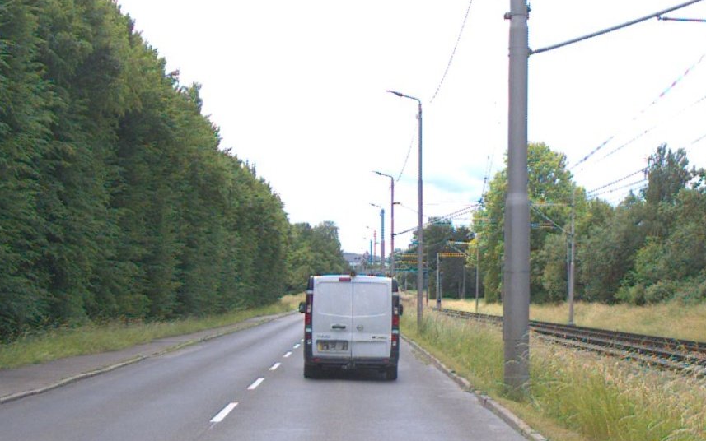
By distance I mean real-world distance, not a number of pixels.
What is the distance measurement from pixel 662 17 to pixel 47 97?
19.9m

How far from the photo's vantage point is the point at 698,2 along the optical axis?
72.2 feet

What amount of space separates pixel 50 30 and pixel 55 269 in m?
6.74

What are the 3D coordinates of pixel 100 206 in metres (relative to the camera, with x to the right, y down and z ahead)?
(-8.03, -0.43, 42.67)

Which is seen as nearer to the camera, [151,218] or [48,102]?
[48,102]

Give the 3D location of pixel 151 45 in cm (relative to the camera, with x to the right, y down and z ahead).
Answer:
(-942, -777, 6313)

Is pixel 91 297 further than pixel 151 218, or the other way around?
pixel 151 218

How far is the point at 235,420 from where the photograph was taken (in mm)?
16929

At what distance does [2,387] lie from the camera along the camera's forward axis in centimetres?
2414

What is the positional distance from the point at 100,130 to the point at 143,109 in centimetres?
563

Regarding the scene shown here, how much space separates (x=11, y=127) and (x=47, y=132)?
5122mm

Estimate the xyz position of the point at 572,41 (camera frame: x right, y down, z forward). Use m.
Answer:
(3.63, -2.80, 21.98)

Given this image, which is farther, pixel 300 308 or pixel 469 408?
pixel 300 308

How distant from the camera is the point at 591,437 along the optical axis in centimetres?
1397

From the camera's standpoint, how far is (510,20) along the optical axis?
72.6ft

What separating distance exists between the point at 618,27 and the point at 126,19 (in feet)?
113

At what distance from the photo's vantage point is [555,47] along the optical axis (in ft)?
71.9

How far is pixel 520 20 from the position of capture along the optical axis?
72.0 feet

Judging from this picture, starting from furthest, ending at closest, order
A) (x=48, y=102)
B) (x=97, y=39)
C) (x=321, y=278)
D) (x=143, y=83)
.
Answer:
(x=143, y=83), (x=97, y=39), (x=48, y=102), (x=321, y=278)

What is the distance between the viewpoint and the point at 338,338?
2470cm

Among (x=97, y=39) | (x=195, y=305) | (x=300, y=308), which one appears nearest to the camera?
(x=300, y=308)

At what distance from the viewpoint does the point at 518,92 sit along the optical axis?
2185 cm

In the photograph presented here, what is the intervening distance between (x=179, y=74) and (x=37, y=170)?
25.6 m
